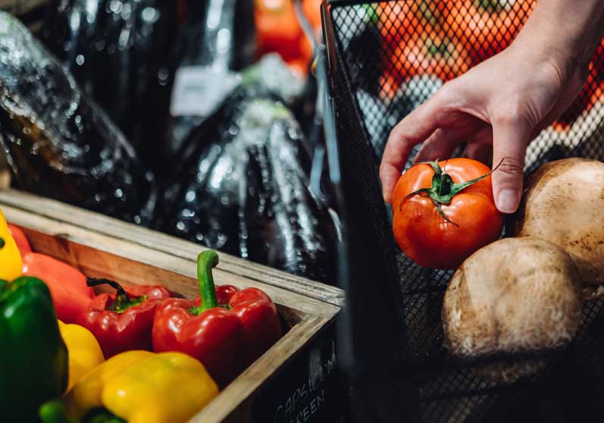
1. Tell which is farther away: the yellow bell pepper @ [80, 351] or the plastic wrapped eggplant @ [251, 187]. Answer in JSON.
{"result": "plastic wrapped eggplant"}
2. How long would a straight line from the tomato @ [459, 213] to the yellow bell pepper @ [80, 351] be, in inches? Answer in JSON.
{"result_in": 10.5}
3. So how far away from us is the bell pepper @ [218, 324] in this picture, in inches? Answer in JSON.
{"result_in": 23.0}
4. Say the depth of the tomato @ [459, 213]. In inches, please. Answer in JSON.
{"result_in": 23.6}
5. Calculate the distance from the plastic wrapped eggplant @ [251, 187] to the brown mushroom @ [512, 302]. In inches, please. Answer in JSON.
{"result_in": 15.0}
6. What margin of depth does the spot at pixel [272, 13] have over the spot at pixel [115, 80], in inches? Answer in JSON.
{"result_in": 9.0}
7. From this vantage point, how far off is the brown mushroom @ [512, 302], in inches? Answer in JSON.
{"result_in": 21.4}
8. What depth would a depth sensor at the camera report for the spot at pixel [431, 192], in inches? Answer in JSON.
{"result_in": 24.1}
